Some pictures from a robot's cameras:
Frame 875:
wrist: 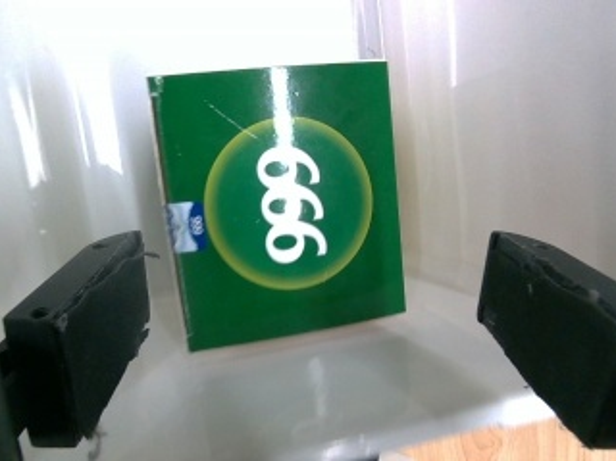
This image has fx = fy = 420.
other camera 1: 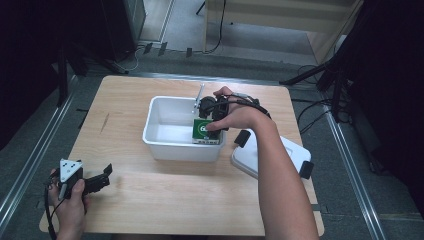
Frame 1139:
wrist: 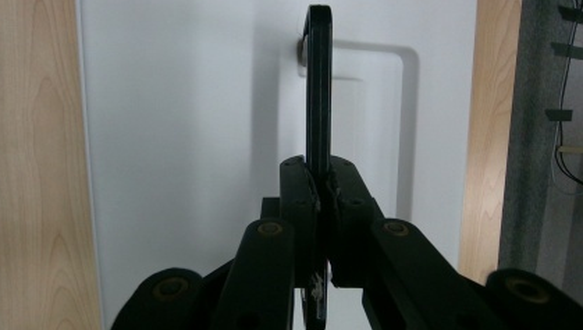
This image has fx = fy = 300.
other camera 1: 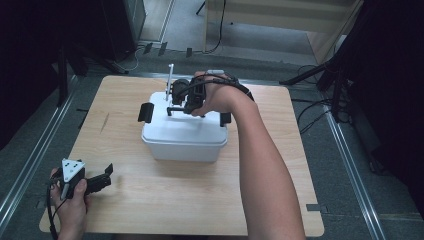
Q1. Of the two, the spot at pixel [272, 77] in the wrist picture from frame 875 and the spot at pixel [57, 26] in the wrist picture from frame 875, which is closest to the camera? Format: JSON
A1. {"estimate": "spot at pixel [272, 77] in the wrist picture from frame 875"}

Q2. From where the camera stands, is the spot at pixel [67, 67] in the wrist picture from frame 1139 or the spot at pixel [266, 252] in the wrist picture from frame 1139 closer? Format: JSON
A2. {"estimate": "spot at pixel [266, 252] in the wrist picture from frame 1139"}

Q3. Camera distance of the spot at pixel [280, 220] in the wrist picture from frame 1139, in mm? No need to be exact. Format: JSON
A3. {"estimate_mm": 75}

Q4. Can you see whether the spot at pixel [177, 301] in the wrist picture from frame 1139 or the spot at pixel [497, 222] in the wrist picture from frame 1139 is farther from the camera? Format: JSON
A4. {"estimate": "spot at pixel [497, 222] in the wrist picture from frame 1139"}

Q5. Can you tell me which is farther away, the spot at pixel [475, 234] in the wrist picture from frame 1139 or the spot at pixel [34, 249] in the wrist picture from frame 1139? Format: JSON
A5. {"estimate": "spot at pixel [475, 234] in the wrist picture from frame 1139"}

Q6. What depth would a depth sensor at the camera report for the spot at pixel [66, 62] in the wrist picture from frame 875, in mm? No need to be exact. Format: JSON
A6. {"estimate_mm": 175}

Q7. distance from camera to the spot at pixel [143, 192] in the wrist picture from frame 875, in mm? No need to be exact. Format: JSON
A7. {"estimate_mm": 191}

